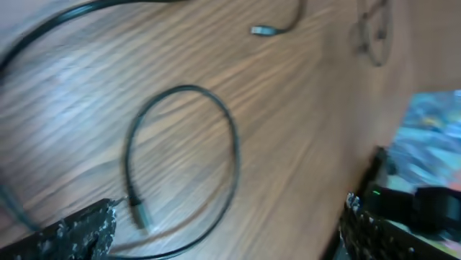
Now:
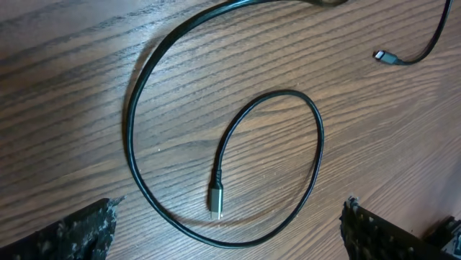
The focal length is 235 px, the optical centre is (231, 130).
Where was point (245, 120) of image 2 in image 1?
[142, 129]
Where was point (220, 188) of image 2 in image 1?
[142, 203]
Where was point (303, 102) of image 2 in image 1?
[198, 94]
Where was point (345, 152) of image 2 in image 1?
[261, 124]
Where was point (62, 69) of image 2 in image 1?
out of view
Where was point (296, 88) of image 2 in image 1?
[185, 82]
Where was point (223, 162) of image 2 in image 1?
[137, 177]
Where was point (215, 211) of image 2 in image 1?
[147, 226]
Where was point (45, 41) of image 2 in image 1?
out of view
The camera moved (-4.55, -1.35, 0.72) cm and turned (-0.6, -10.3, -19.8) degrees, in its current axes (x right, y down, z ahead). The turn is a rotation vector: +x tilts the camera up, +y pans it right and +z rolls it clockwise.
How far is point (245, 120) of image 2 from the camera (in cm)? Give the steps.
In image 1: (142, 129)
Lens distortion: small
Corrected for the turn = (142, 129) rotated by (0.6, 10.3, 19.8) degrees = (193, 105)
Disparity in x = 193 - 245 = -52 px
Pixels from centre = 193 - 231 = -38 px
Depth = (focal length · move right - pixels from centre · move ahead) / disparity = (235 · (-4.55) - (-38) · 0.72) / (-52) = (-1069.25 - (-27.36)) / (-52) = -1041.89 / (-52) = 20.0 cm
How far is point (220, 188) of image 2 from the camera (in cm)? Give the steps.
In image 1: (142, 203)
Lens distortion: small
Corrected for the turn = (142, 203) rotated by (0.6, 10.3, 19.8) degrees = (170, 171)
Disparity in x = 170 - 220 = -50 px
Pixels from centre = 170 - 231 = -61 px
Depth = (focal length · move right - pixels from centre · move ahead) / disparity = (235 · (-4.55) - (-61) · 0.72) / (-50) = (-1069.25 - (-43.92)) / (-50) = -1025.33 / (-50) = 20.5 cm
